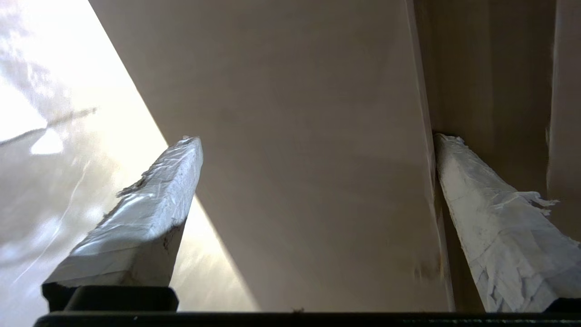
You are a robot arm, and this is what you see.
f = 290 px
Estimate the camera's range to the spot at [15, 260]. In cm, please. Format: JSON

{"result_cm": 34.2}

